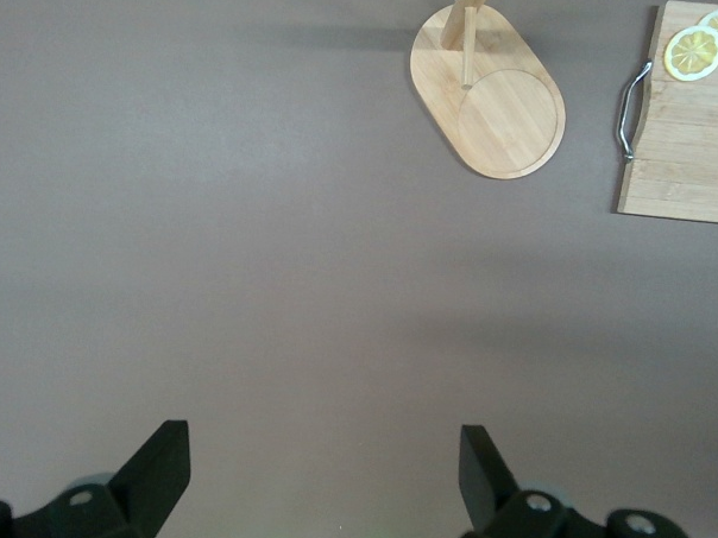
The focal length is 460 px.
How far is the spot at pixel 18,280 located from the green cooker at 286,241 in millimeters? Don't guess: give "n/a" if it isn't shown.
n/a
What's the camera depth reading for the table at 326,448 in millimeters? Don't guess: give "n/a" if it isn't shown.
647 mm.
